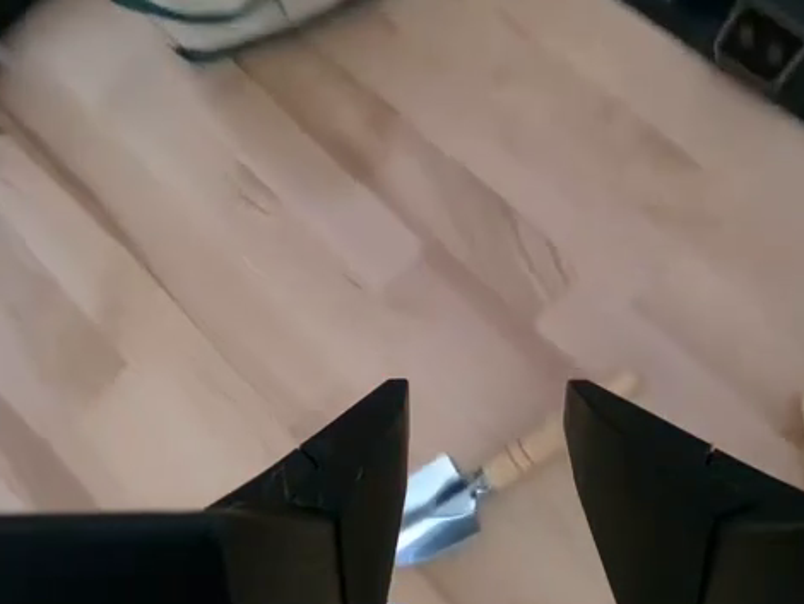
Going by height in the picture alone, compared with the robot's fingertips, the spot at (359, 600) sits lower.
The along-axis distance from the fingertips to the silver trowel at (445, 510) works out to 0.140 m.
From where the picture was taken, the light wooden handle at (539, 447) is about 0.287 m away.
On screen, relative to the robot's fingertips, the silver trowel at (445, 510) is lower.
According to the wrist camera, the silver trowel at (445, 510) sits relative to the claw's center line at 0.141 m down.
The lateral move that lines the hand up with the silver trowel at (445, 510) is 0.008 m to the left.
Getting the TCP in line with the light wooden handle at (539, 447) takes 0.041 m to the right and 0.108 m down.
